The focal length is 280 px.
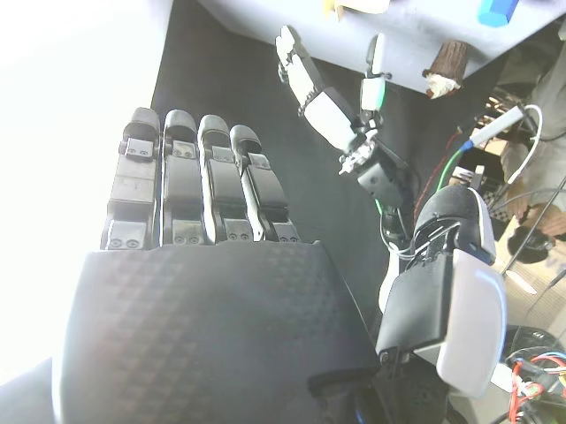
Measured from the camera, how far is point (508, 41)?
1.171 feet

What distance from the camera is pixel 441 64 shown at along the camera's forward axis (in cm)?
41.7

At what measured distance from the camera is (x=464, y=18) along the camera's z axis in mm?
343

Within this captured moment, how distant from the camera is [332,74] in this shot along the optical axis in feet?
2.273

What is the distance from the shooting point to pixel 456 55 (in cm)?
40.8

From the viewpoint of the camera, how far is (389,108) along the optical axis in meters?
0.721

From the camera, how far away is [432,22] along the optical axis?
1.233 ft

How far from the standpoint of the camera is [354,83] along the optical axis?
69.2cm
